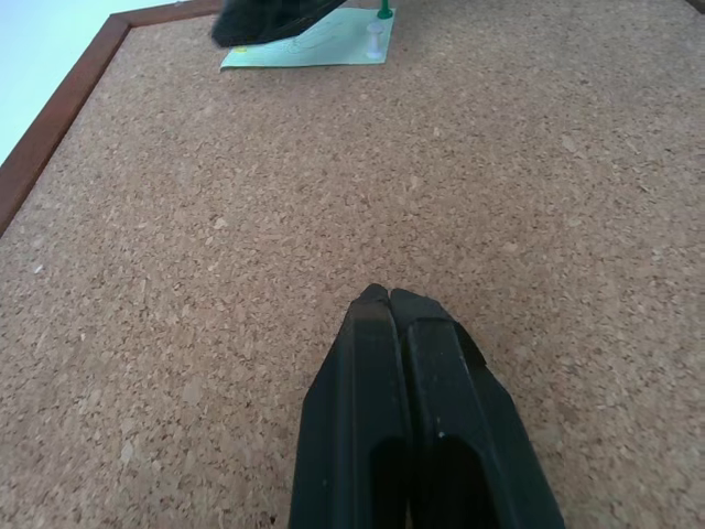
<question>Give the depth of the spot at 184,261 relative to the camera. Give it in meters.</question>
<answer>About 0.129 m from the camera.</answer>
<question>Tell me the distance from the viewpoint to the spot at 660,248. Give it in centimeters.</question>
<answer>About 11.0 cm.</answer>
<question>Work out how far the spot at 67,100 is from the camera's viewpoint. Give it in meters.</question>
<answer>Approximately 0.198 m.</answer>
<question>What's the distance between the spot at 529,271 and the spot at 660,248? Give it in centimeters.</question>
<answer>The distance is about 3.4 cm.</answer>
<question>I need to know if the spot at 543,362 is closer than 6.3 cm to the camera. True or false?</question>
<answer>false</answer>
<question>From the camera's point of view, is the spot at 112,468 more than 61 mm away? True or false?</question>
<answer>true</answer>
